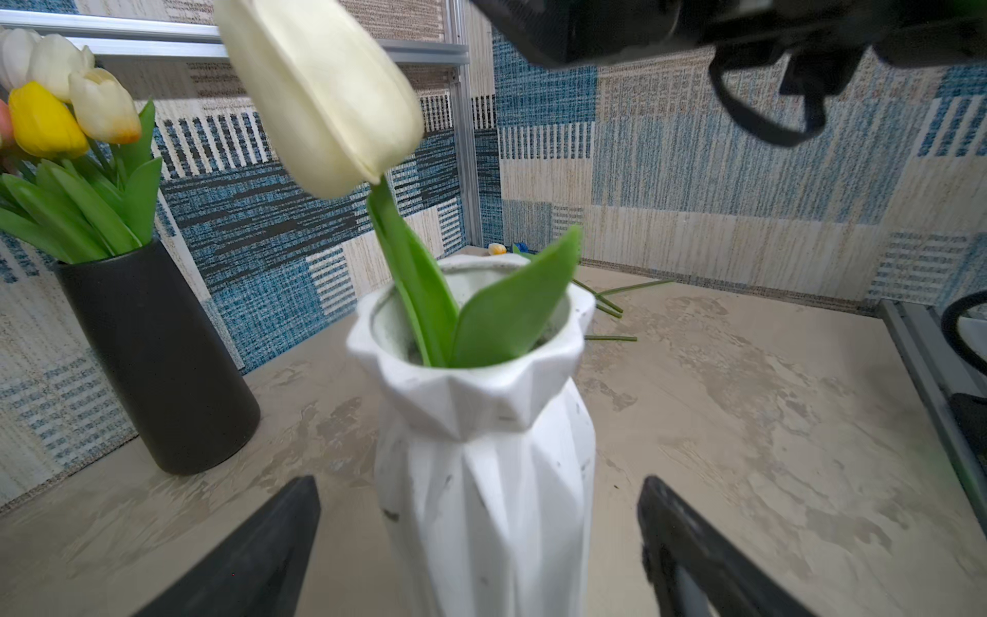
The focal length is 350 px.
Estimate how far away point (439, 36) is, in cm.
70.0
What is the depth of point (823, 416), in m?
0.345
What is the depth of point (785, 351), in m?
0.429
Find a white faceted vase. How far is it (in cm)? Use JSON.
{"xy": [485, 466], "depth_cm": 8.9}
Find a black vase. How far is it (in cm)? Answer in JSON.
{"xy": [186, 397], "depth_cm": 33.2}
